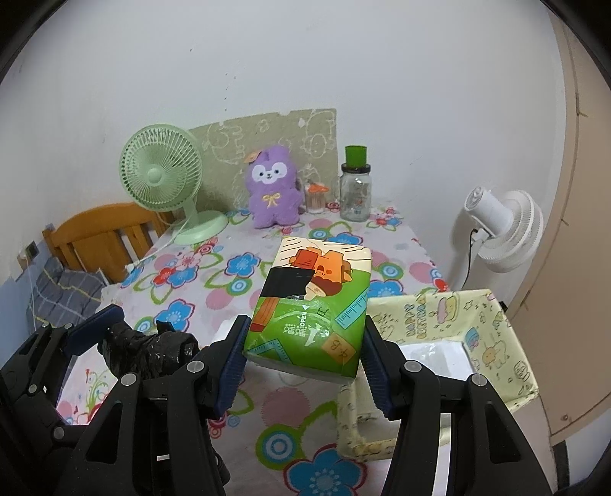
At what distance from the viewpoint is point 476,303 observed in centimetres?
23.2

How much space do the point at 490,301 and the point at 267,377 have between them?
0.30 m

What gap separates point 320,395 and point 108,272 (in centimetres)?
108.6

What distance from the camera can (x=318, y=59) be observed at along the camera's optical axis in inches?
17.58

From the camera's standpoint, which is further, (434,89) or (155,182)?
(434,89)

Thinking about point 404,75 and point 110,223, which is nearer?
point 404,75

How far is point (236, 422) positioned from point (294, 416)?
0.07 metres

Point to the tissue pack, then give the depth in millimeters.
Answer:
[314,306], 107 millimeters

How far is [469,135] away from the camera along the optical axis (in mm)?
533

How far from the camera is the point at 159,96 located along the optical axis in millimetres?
474

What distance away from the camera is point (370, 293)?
37.8 cm

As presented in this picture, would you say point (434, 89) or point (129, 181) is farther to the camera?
point (434, 89)

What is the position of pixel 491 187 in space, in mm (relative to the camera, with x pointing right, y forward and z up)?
(688, 626, 270)

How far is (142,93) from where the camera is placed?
45.4cm

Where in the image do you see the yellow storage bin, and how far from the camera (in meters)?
(493, 325), 0.201 meters

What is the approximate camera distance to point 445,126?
53.1 centimetres

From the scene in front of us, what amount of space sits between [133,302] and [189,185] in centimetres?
28.8

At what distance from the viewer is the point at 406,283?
0.39m

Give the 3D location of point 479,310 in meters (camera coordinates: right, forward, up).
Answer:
(0.223, 0.233, -0.061)
